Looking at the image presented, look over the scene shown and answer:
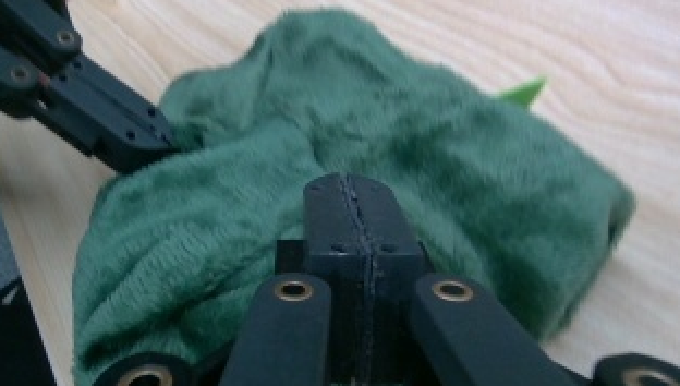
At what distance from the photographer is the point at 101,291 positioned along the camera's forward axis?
10.8cm

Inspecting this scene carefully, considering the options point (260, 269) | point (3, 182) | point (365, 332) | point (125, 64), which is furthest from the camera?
point (125, 64)

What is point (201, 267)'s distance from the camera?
10.0cm

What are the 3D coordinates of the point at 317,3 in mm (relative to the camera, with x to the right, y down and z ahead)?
(-14, -116, 287)

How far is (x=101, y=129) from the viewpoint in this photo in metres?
0.145

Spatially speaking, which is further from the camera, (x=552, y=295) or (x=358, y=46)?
(x=358, y=46)

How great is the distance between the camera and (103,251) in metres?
0.116

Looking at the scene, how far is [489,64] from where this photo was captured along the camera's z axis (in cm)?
22.8

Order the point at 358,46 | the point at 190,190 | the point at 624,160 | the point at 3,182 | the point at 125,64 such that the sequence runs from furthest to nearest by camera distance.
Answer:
the point at 125,64, the point at 3,182, the point at 624,160, the point at 358,46, the point at 190,190

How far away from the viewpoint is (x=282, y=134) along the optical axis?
5.56 inches

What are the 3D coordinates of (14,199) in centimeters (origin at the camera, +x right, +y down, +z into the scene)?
(-17.8, 0.4, 24.4)

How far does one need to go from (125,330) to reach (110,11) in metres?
0.325

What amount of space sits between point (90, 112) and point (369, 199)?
0.330 feet

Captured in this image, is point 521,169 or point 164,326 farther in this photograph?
point 521,169

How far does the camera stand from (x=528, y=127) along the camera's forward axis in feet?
0.455

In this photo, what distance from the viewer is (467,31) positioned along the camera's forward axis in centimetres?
24.5

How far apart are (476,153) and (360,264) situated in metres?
0.066

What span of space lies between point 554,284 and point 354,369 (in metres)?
0.057

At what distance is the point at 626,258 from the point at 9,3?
216mm

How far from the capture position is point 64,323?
0.191 m

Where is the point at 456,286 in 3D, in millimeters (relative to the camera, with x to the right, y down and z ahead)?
(17, 14, 71)

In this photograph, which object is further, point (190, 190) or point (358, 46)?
point (358, 46)

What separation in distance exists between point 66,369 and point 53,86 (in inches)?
4.39
